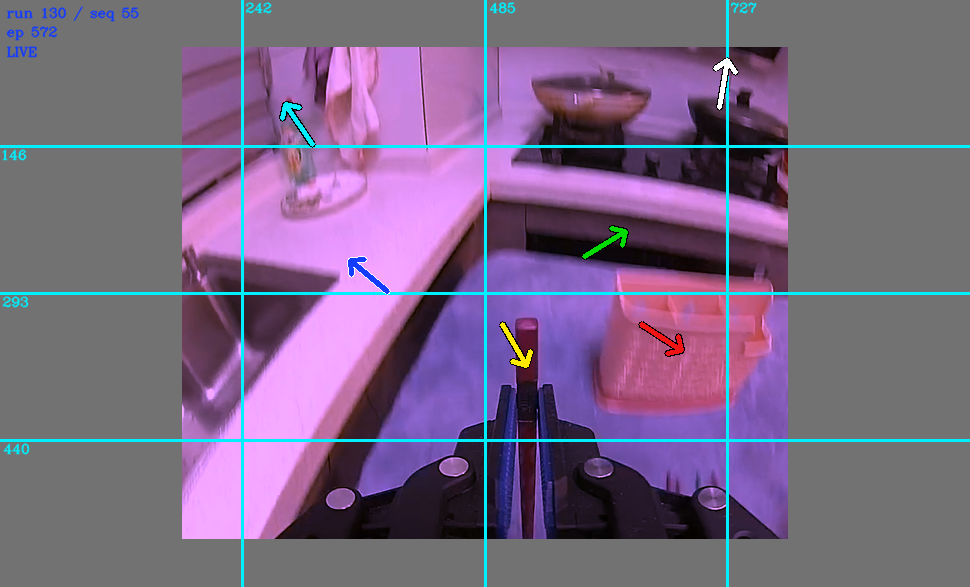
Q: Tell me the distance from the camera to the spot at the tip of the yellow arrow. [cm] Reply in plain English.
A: Close to 11.3 cm.
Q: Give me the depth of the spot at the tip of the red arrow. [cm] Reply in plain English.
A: I'd estimate 31.2 cm.
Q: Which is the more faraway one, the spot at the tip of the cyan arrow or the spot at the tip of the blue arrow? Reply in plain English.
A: the spot at the tip of the cyan arrow
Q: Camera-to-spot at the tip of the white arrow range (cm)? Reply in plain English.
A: 82.8 cm from the camera.
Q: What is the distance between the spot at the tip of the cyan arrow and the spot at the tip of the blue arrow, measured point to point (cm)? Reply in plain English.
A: About 52.7 cm, straight-line.
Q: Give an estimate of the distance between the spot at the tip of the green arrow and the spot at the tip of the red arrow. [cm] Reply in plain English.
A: They're about 48.4 cm apart.
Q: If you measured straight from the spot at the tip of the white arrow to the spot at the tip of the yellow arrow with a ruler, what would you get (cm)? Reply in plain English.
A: About 130.1 cm.
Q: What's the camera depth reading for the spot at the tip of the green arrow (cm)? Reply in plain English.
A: 74.3 cm.
